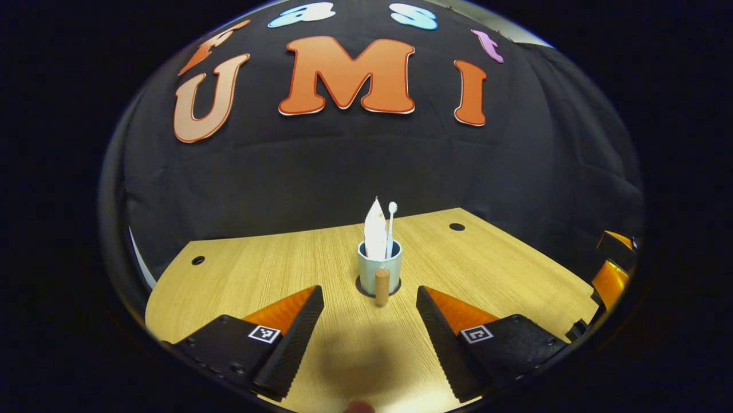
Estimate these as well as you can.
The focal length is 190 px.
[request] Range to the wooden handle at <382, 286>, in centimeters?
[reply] 26.1 cm.
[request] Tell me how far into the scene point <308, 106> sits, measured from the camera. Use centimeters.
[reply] 37.8 cm.
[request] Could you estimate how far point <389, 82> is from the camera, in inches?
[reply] 15.1 in.
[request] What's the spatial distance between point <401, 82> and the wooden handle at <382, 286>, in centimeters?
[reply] 56.0 cm.
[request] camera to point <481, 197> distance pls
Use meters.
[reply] 0.687 m.
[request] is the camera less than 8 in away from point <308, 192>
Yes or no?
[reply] No.
